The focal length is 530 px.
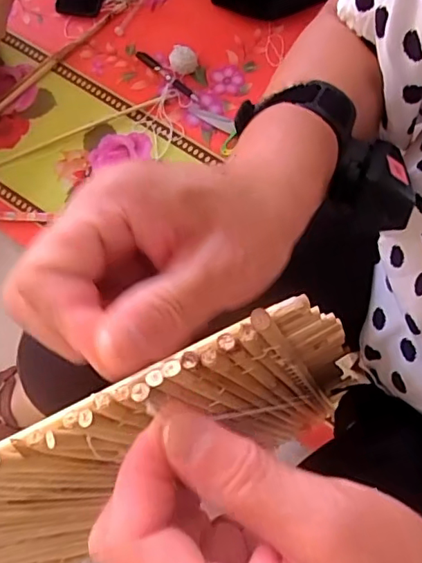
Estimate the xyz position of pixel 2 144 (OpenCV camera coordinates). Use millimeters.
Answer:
(-335, -222, 846)

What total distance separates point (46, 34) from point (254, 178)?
819 millimetres

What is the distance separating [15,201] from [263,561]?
777 mm

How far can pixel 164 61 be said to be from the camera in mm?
850

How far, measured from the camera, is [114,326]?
0.162 metres

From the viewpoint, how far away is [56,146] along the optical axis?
2.768 feet

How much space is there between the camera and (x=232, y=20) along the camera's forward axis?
86.0 centimetres

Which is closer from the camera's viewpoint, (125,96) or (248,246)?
(248,246)

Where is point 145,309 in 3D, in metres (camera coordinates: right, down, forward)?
(-0.020, 0.008, 0.168)

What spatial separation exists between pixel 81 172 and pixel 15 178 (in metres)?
0.104

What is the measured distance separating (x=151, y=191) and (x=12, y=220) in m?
0.714

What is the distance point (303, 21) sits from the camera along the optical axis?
84.3cm

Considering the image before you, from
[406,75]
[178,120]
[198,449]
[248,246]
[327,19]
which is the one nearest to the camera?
[198,449]

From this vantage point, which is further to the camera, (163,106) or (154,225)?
(163,106)

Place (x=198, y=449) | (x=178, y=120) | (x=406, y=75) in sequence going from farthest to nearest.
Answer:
1. (x=178, y=120)
2. (x=406, y=75)
3. (x=198, y=449)

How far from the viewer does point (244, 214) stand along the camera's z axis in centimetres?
19.2

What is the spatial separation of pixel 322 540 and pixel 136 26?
0.889m

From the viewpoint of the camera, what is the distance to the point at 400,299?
384 mm

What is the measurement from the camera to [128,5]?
2.843 ft

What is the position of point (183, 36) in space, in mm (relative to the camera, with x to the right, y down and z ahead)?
(-47, -415, 860)

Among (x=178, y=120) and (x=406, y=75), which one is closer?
(x=406, y=75)

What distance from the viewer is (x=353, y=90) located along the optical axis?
1.040 feet

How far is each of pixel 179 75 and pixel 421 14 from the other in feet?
2.044
